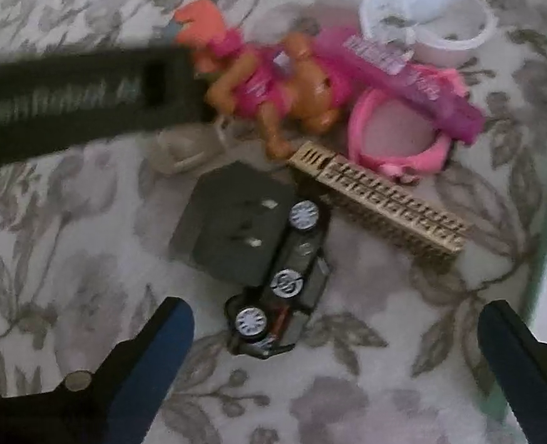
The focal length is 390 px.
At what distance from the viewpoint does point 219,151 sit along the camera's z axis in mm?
196

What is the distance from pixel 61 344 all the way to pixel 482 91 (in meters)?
0.27

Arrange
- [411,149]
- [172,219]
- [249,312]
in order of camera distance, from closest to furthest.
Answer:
[249,312] → [411,149] → [172,219]

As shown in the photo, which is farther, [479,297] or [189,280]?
[189,280]

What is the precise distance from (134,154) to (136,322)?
9.5 cm

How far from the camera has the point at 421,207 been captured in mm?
142

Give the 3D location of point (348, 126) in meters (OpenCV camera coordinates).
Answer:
(0.034, -0.043, 0.168)

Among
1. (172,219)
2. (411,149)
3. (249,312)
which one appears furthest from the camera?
(172,219)

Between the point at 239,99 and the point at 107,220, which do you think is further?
the point at 107,220

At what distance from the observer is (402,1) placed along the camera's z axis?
5.91 inches

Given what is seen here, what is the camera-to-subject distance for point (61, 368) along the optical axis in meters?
0.18

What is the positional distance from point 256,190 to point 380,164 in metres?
0.06

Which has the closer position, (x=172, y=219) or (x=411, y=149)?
(x=411, y=149)

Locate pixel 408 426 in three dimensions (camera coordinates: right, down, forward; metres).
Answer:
(0.051, 0.084, 0.133)

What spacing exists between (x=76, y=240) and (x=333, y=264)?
0.15 m

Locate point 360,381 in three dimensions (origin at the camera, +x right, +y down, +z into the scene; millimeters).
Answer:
(34, 66, 145)

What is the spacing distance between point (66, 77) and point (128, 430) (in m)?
0.08

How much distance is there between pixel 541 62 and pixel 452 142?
0.09 m

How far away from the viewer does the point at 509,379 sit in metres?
0.08

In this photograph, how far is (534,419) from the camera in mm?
66

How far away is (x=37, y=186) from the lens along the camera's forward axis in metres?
0.23

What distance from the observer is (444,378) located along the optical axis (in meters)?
0.14

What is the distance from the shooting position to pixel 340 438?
139 millimetres
